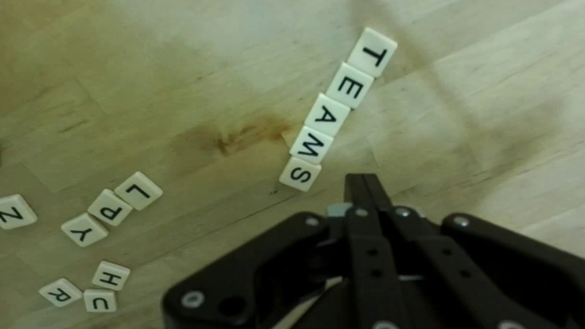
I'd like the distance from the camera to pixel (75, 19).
0.156 metres
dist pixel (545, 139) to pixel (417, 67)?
0.097 metres
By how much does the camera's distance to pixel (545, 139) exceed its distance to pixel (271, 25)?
0.044 metres
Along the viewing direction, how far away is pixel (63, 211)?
0.206 metres
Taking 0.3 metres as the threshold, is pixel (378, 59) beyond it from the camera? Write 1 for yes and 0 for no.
0
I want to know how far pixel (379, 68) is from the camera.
0.174 metres
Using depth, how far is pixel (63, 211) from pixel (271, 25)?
0.158 metres
